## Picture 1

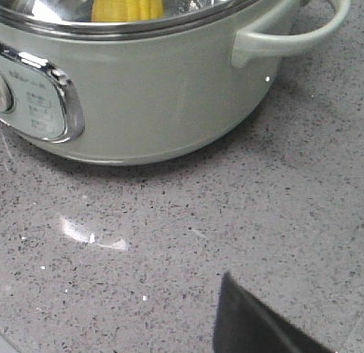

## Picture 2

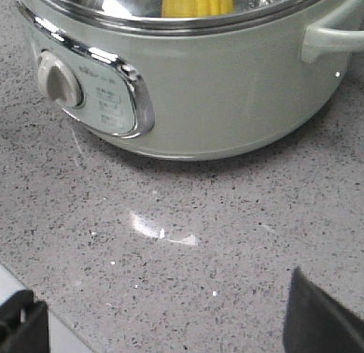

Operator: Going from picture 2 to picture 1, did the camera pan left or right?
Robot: right
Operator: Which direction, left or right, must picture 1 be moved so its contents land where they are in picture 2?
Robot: right
